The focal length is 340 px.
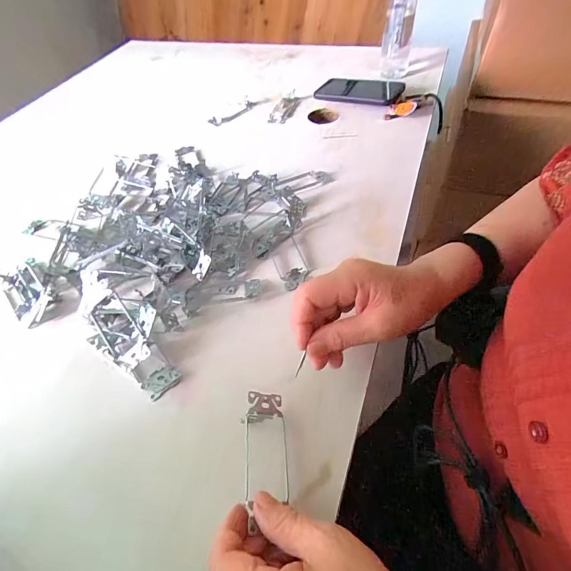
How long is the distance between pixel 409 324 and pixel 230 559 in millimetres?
207

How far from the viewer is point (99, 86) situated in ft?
3.005

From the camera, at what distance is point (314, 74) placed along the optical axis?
2.636 feet

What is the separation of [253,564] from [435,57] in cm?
88.3

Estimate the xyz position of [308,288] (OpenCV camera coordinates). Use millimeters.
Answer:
(19, 2, 278)

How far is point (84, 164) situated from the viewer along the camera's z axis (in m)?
0.962

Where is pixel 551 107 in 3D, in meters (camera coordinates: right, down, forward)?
(0.561, -0.376, 0.722)

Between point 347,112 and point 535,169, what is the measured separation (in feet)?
1.607

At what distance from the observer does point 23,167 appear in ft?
2.956

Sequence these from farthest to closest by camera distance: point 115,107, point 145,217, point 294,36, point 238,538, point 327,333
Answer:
point 294,36, point 115,107, point 145,217, point 327,333, point 238,538

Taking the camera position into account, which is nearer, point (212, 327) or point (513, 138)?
point (212, 327)

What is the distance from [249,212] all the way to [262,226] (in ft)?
0.170

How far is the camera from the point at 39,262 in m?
0.476

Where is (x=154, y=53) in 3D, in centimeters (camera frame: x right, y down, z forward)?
(-34.5, -61.2, 90.2)

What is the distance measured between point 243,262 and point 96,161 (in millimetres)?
789

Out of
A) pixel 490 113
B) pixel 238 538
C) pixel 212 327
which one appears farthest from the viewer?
pixel 490 113

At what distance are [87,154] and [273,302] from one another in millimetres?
864

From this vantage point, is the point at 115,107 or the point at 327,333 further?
the point at 115,107

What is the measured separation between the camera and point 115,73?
92.2 centimetres

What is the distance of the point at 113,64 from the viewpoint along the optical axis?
92.0 cm

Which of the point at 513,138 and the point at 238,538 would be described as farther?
the point at 513,138

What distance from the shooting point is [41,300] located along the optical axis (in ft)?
1.350

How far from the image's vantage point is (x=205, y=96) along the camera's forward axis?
0.903m
